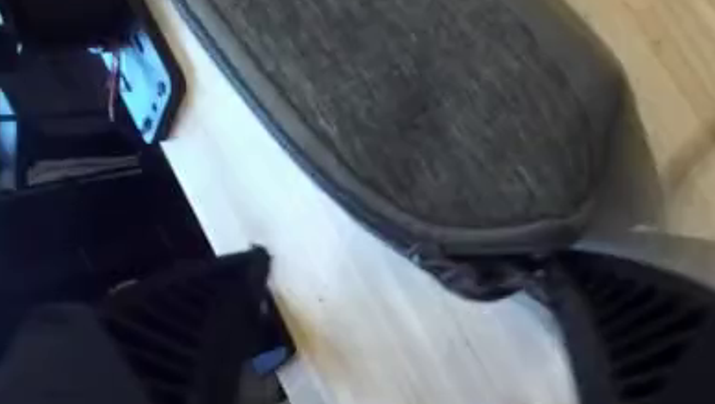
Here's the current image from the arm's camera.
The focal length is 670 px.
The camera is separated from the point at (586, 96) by 19.4 centimeters.
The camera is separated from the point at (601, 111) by 19.6 centimeters.
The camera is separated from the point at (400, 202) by 17.7 centimeters.
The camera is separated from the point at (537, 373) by 26.4 centimeters.
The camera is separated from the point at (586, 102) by 19.3 centimeters.
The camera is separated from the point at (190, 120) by 44.5 centimeters.
